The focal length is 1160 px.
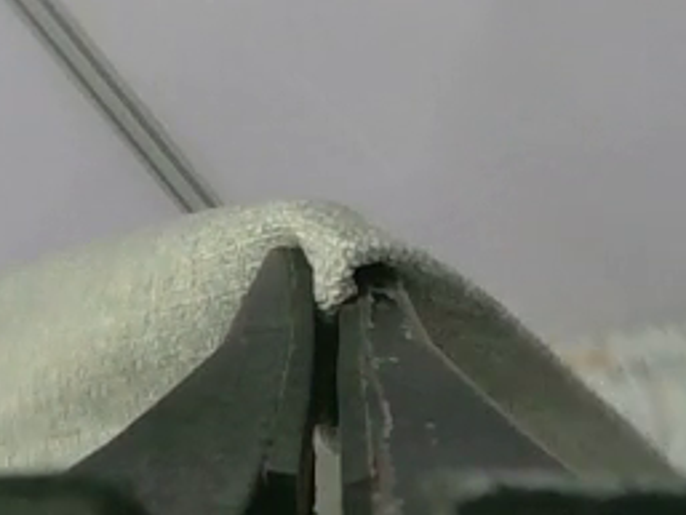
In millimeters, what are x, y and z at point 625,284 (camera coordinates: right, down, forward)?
(256, 22, 1056)

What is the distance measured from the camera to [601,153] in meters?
0.972

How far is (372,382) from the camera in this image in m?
0.098

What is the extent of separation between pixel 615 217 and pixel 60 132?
1.759 feet

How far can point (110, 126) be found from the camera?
117.4 centimetres

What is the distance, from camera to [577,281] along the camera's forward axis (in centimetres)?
108.3

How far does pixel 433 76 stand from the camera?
99.3 cm

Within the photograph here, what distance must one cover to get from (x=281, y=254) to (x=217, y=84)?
0.997 meters

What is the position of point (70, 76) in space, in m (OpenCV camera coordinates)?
(-0.275, -0.184, 1.150)

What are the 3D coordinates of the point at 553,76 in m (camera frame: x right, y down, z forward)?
(0.173, -0.150, 0.940)

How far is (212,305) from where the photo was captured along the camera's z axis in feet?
0.536

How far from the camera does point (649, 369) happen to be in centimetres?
102.8

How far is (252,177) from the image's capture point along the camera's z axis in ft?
3.877

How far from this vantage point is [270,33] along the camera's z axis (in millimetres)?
1041
